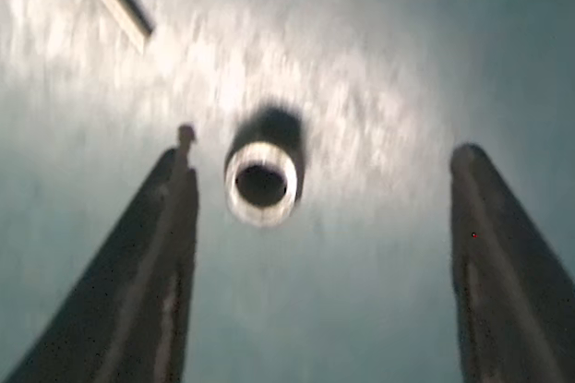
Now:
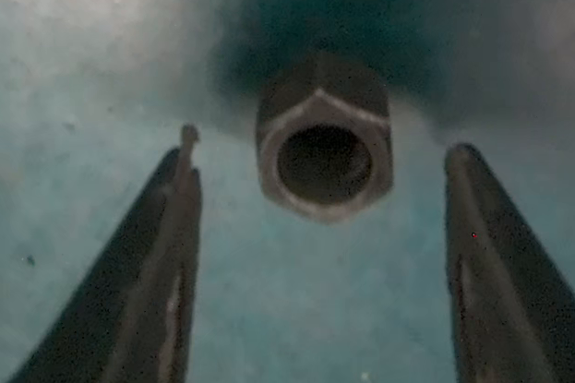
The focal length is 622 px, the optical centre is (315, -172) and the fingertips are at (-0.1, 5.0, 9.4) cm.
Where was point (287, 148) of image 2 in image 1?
[241, 175]
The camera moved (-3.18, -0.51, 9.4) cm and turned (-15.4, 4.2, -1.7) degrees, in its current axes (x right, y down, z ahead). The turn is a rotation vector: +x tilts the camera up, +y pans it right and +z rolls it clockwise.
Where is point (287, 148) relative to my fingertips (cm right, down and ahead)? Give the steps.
In image 1: (241, 175)
Lens distortion: small, but non-square pixels can throw off triangulation
Estimated depth ≈ 9.9 cm
Right of the camera ≈ -0.5 cm
Down from the camera ≈ 4.8 cm
Offset = (right, down, depth) - fingertips = (-0.5, 4.8, 9.9) - (-0.1, 5.0, 9.4) = (-0.4, -0.2, 0.5) cm
Would closing now pinch that exact spot? maybe
